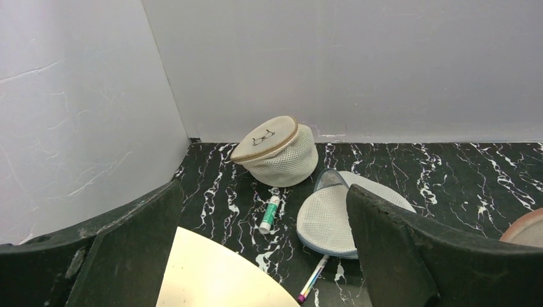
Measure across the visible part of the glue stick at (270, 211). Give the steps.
Real span ≈ 8.3 cm
Opposite edges: (262, 234), (276, 195)
Span in pixels = √((276 − 262)² + (234 − 195)²) = 41 px
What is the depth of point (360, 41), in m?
0.590
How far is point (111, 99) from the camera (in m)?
0.518
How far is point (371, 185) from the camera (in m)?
0.521
